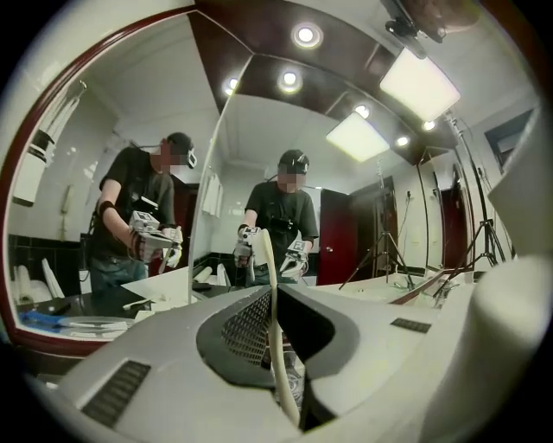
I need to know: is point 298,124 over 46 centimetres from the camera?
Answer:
Yes.
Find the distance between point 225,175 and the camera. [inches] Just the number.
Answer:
65.9
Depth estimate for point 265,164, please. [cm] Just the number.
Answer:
179.2
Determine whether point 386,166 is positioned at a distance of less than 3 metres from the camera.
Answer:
Yes.
